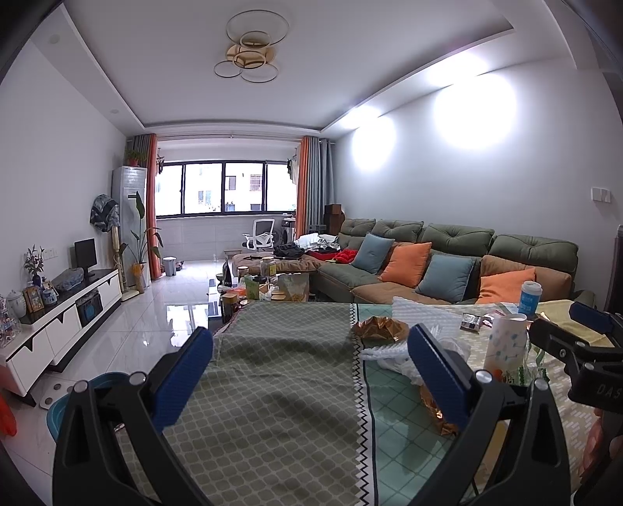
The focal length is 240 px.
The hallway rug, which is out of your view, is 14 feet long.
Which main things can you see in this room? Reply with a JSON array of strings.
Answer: ["sofa", "cushions", "table", "tablecloth", "paper towel roll", "window", "curtains", "ceiling light", "potted plant", "white cabinet", "office chair"]
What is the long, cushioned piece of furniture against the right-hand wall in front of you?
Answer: A sofa
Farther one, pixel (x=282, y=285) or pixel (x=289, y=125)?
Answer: pixel (x=289, y=125)
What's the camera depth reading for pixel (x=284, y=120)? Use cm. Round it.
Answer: 319 centimetres
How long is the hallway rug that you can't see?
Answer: 14 feet
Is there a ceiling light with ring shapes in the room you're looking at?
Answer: Yes, there is a ceiling light made of rings.
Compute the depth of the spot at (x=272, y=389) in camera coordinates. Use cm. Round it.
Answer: 22 centimetres
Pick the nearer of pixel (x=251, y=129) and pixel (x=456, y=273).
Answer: pixel (x=456, y=273)
